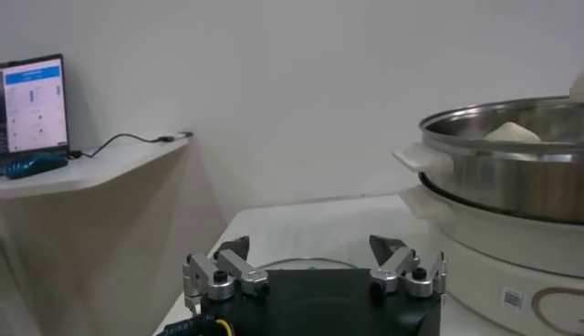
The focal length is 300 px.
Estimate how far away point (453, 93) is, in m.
0.660
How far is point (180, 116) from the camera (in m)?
0.759
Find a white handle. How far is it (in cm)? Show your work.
Position in the image: (422, 160)
Opposite edges: (400, 150), (451, 172)
Size in pixels = sqrt((451 - 400)**2 + (172 - 150)**2) = 56 px
Real size ~ 6.9 cm
Depth = focal length * real size / size in pixels = 300 * 6.9 / 56 = 37.0 cm
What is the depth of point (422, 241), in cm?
53.1
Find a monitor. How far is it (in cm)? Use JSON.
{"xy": [33, 114], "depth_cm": 75.0}
